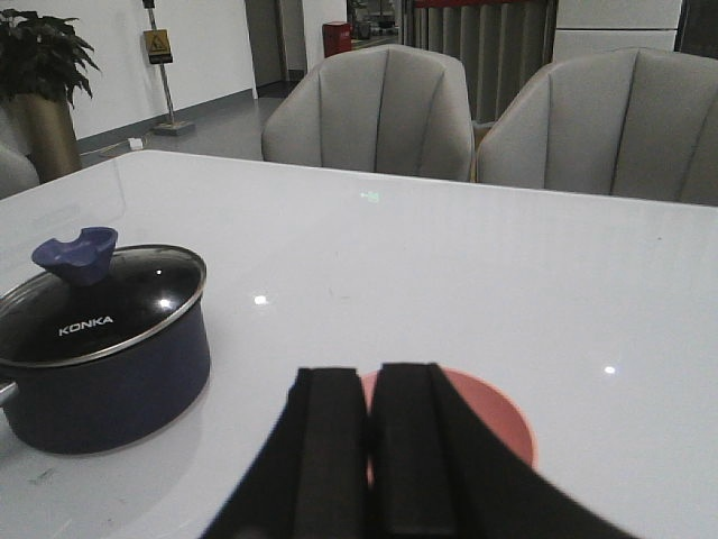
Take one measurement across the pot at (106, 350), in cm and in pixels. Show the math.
Actual size ~ 16.8 cm
Opposite edges: (104, 228), (104, 449)
Size in the image = 449 - 228 = 221 px
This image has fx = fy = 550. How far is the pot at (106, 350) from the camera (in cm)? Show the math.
Distance from the camera = focal length * actual size / size in the image = 550 * 16.8 / 221 = 41.8 cm
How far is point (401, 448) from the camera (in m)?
0.09
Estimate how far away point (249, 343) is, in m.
0.53
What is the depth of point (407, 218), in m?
0.79
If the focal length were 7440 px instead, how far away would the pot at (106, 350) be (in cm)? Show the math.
Distance from the camera = focal length * actual size / size in the image = 7440 * 16.8 / 221 = 565.6 cm
